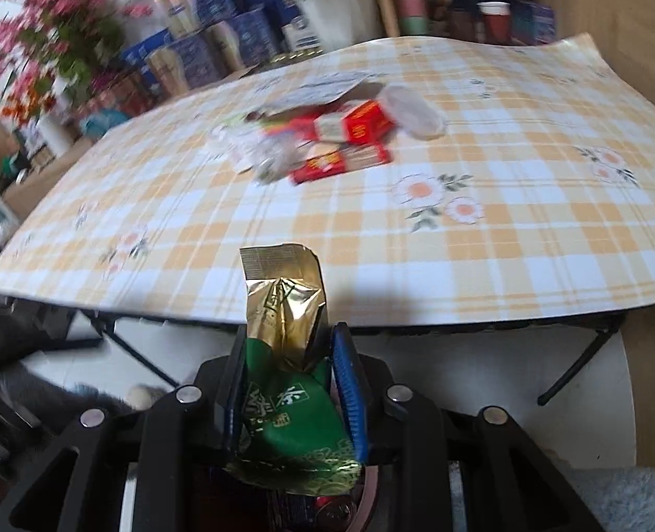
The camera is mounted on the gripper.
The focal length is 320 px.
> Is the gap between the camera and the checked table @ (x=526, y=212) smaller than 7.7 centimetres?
no
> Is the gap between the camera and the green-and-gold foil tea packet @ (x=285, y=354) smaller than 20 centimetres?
yes
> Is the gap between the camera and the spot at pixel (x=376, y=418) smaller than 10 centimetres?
yes
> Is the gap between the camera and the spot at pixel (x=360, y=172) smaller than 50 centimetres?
yes
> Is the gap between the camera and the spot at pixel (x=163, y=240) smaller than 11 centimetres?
no
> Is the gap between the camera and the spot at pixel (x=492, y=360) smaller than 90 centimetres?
yes
